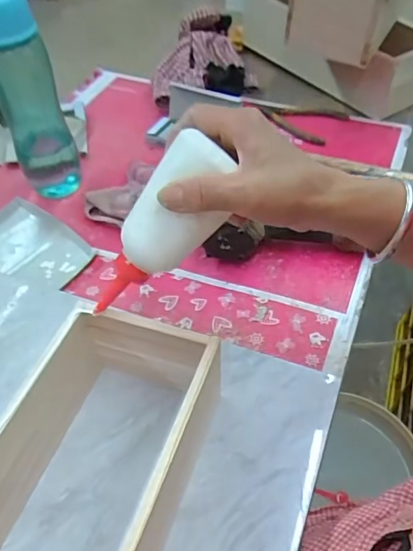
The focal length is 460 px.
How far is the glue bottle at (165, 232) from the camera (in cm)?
34.4
